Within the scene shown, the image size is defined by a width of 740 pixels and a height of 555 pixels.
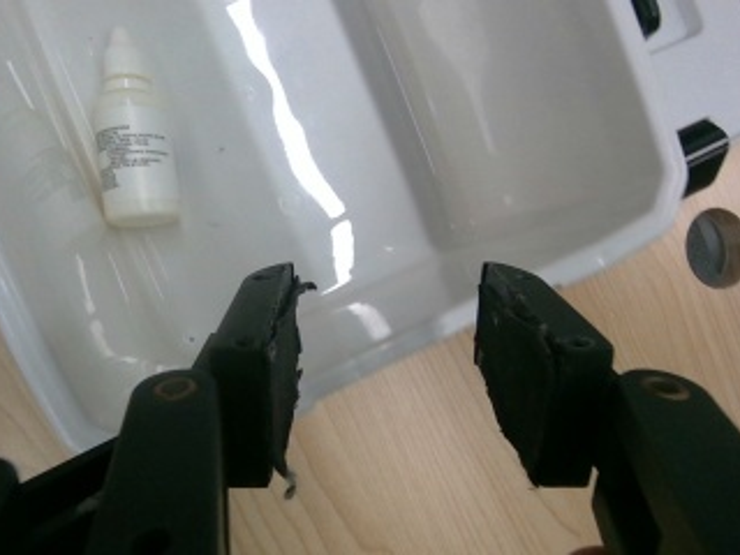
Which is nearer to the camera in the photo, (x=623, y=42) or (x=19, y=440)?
(x=623, y=42)

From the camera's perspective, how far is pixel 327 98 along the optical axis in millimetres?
250

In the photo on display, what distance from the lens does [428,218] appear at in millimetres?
260

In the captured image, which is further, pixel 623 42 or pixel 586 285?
pixel 586 285

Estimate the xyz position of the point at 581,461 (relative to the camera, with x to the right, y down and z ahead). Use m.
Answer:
(0.032, 0.028, 0.077)

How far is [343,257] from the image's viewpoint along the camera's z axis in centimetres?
24.9

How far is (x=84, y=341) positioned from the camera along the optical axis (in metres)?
0.216

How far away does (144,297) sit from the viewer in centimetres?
22.4

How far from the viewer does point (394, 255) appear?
25.5 centimetres

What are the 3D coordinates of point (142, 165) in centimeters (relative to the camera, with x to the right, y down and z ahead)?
(-10.4, -5.1, 22.5)

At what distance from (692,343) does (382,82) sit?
23.5cm

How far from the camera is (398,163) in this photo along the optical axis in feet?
0.845

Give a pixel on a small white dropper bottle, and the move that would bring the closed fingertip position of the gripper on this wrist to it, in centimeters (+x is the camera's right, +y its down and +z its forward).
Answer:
[135,144], offset (-11.1, -6.7, 11.2)

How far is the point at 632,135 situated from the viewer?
6.03 inches

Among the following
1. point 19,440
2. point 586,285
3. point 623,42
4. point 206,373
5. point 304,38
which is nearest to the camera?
point 206,373

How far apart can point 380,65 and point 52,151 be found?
0.161m

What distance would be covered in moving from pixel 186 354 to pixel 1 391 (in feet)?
0.256

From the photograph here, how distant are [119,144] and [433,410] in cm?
19.8
